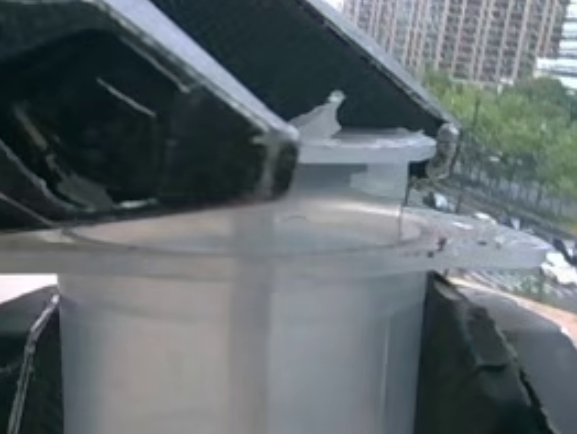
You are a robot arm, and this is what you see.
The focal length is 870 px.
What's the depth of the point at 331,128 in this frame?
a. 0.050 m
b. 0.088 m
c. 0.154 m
b
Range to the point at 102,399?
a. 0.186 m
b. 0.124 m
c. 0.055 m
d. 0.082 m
d
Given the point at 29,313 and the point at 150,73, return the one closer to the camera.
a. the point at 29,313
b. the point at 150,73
b
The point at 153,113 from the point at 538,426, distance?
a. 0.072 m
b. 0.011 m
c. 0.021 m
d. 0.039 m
d
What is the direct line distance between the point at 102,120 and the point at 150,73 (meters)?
0.006 m.
